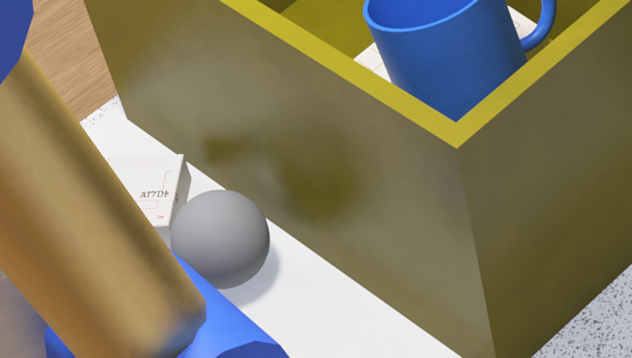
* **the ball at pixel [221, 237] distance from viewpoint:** 1.2 metres.
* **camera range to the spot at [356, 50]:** 1.4 metres.
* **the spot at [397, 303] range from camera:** 1.2 metres.
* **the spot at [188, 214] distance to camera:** 1.3 metres.
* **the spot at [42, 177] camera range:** 0.9 metres.
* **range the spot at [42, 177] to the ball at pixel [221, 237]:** 0.3 metres.
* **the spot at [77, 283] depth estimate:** 1.0 metres.
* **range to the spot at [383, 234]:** 1.2 metres.
